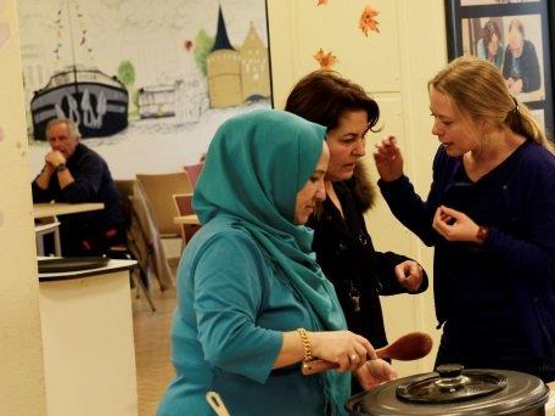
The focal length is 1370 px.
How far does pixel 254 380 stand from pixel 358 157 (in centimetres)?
85

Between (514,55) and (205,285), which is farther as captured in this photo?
(514,55)

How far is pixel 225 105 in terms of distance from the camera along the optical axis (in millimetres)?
13045

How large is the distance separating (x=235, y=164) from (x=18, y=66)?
1259 mm

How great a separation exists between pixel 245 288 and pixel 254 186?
7.5 inches

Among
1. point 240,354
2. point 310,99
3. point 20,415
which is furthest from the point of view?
point 20,415

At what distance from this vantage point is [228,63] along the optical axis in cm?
1303

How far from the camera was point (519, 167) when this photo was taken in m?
3.14

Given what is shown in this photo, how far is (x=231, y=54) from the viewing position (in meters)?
13.0

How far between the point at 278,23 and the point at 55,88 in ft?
24.4

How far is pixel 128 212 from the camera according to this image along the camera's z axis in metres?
10.6

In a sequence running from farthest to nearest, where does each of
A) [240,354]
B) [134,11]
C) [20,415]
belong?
[134,11]
[20,415]
[240,354]

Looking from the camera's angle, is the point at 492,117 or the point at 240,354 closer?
the point at 240,354

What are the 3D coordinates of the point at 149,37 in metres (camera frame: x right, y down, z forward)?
(-1.15, -1.53, 12.38)

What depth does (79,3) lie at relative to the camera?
39.1 ft

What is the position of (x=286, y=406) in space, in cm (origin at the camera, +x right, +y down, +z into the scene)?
(2, 36, 251)

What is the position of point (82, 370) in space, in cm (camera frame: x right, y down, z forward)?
(-77, 64, 543)

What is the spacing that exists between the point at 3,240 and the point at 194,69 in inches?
365

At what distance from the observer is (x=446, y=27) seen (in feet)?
16.4

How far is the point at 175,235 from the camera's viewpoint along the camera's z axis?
10.6m

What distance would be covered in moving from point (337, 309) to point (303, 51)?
7.04ft

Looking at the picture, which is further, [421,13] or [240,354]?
[421,13]

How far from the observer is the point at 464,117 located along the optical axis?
3.15 m
